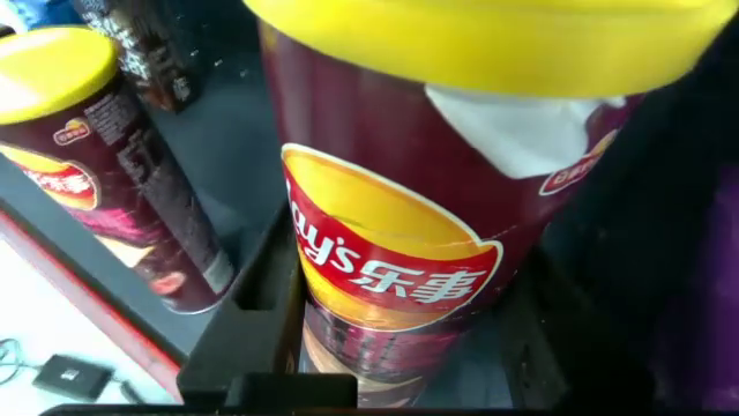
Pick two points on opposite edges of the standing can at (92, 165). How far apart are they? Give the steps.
Actual span ≈ 20.9 cm
Edges: (23, 35), (170, 309)
Apparent span = sqrt((170 - 23)^2 + (309 - 35)^2) = 311 px
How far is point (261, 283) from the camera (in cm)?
9.0
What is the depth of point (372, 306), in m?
0.082
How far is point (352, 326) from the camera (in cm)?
9.1
